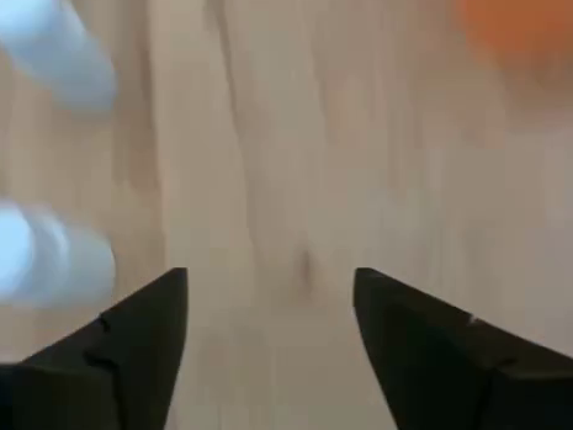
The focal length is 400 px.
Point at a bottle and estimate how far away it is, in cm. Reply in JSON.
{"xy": [30, 20], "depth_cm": 17.1}
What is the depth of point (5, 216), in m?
0.148
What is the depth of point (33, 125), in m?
0.231
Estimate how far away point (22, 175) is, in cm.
22.6
